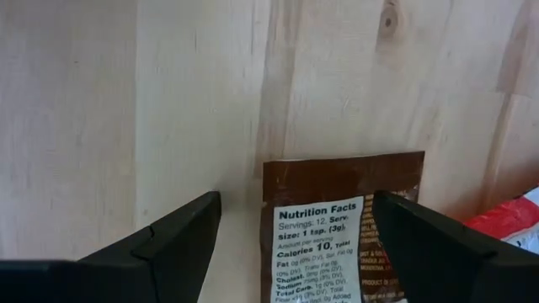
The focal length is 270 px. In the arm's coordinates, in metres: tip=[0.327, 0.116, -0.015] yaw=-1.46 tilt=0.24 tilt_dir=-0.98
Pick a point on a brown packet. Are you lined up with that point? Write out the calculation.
Brown packet: pixel (341, 227)
Spot straight below the gripper: (297, 201)
Gap right in the image ~ 0.015 m
Gap up in the image ~ -0.009 m
Image right, in the arm's axes = (cos(yaw), sin(yaw)) = (cos(-1.46), sin(-1.46)) = (0.111, -0.994)
Image up, in the arm's axes = (-sin(yaw), cos(yaw)) = (0.994, 0.111)
Move = gap right * image right + gap up * image up = 0.015 * (0.111, -0.994) + (-0.009) * (0.994, 0.111) = (-0.007, -0.016) m
Target = tip + move = (0.327, 0.116) + (-0.007, -0.016) = (0.320, 0.100) m
Distance to move = sqrt((-0.007)**2 + (-0.016)**2) = 0.017 m
Lined up (within 0.02 m)? 0.017 < 0.02, so yes
